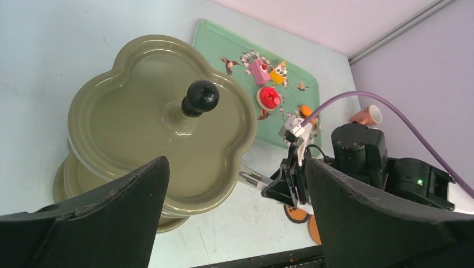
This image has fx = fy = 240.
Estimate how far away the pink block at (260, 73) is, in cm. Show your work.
True size ≈ 7.3 cm
Opposite edges: (254, 60), (265, 83)
Apparent size = √((265 − 254)² + (83 − 60)²) = 25 px
Depth = focal length × true size ÷ apparent size = 240 × 7.3 ÷ 25 = 70.1 cm
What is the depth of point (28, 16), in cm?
45.5
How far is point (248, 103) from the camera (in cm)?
31.6
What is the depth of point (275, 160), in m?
0.652
